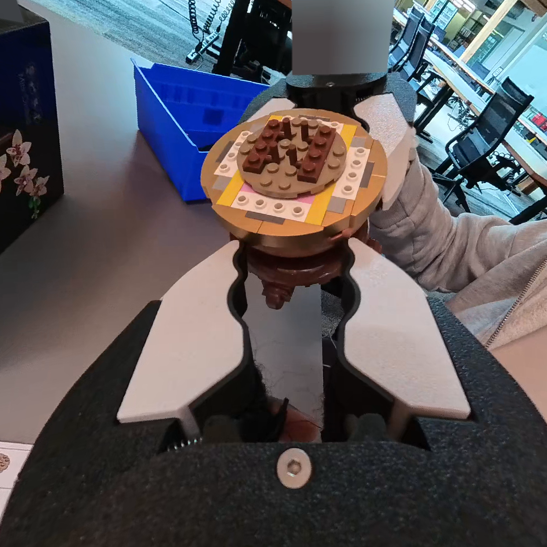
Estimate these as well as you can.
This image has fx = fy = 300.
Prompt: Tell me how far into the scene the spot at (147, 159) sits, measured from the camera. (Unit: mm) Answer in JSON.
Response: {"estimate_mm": 478}

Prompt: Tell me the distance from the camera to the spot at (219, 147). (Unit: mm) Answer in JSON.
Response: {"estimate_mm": 139}

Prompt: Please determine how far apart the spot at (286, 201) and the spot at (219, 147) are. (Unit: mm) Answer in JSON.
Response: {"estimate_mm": 47}

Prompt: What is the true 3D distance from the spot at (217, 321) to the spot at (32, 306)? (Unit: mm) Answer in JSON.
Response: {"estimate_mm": 299}

